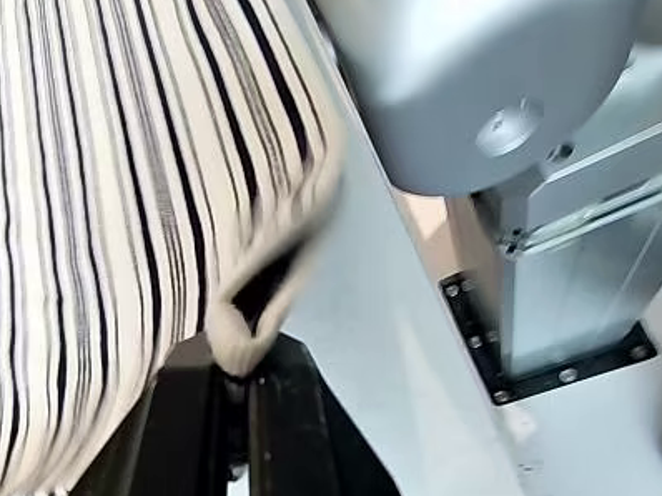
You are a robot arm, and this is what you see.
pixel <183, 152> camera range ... 15.2cm
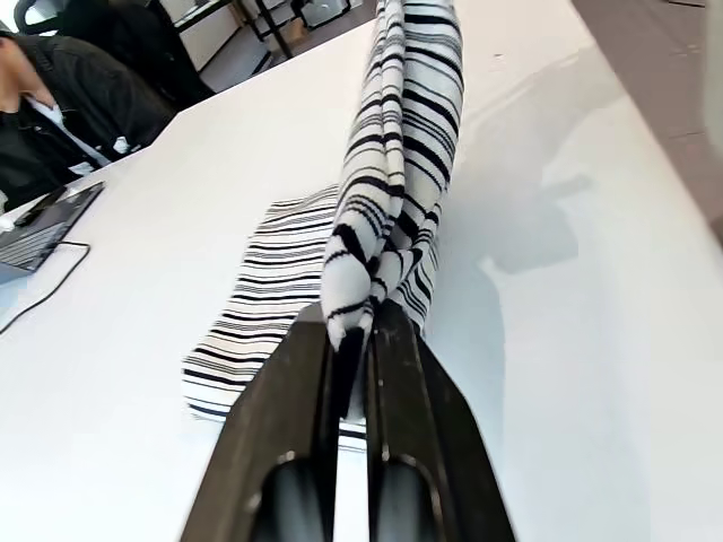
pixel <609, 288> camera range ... 18.1cm
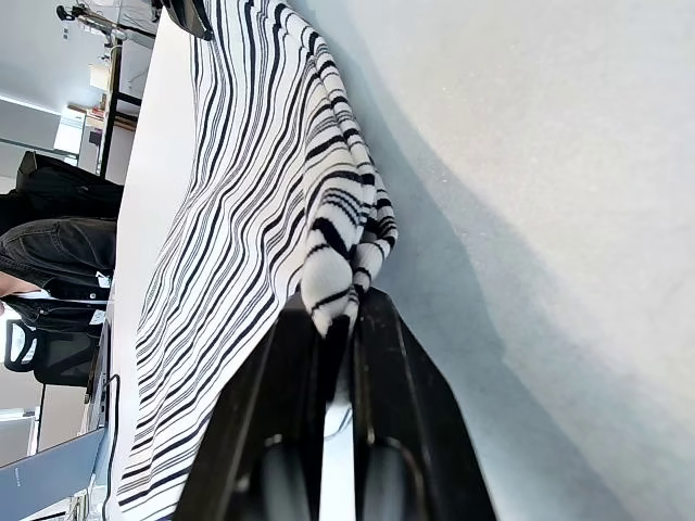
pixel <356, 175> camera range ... 9.6cm
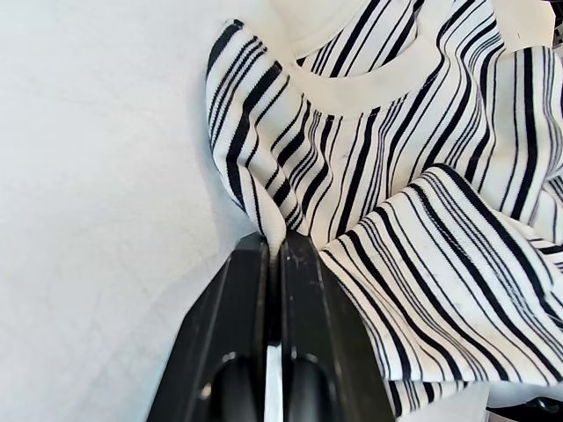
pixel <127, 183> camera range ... 8.2cm
